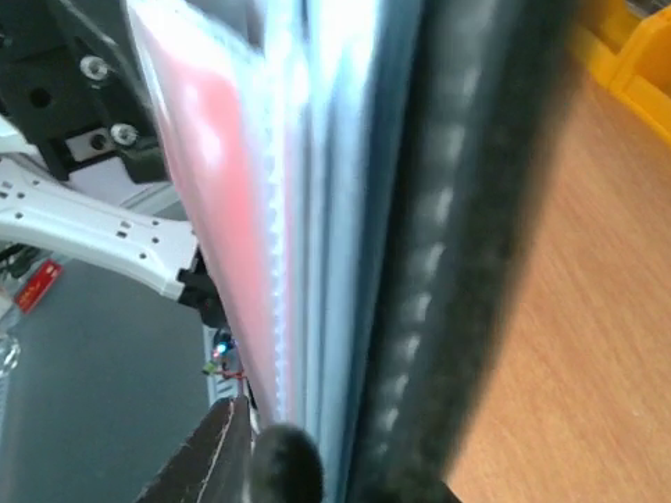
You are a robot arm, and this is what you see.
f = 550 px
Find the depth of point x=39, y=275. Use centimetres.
Maybe 85 cm.
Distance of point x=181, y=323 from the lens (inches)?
26 in or so.
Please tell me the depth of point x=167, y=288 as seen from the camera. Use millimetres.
Around 484 mm.
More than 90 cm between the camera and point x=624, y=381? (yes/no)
no
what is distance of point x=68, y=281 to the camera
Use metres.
About 0.81 m from the camera.
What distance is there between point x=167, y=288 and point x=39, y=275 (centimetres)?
approx 49 cm
